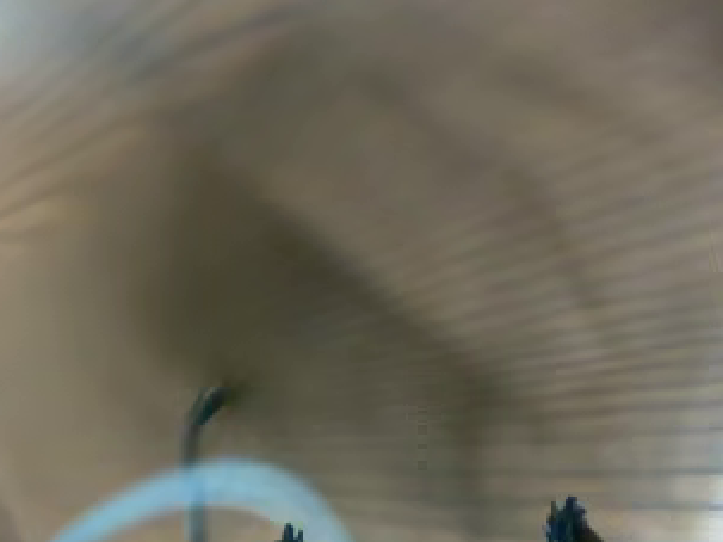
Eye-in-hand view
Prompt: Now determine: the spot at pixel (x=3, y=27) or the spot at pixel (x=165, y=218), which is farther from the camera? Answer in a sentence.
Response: Measured from the camera, the farther of the spot at pixel (x=3, y=27) and the spot at pixel (x=165, y=218) is the spot at pixel (x=3, y=27).

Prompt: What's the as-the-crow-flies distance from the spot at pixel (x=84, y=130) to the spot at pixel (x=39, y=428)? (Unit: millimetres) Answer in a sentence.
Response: The distance separating the spot at pixel (x=84, y=130) and the spot at pixel (x=39, y=428) is roughly 224mm.

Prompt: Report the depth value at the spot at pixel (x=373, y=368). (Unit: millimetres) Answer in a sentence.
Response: The range from the camera to the spot at pixel (x=373, y=368) is 244mm.

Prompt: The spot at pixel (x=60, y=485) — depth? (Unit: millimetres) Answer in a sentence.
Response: The spot at pixel (x=60, y=485) has a depth from the camera of 487mm.

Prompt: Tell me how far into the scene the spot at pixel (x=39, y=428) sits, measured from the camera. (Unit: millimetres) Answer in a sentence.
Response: The estimated depth of the spot at pixel (x=39, y=428) from the camera is 497mm.

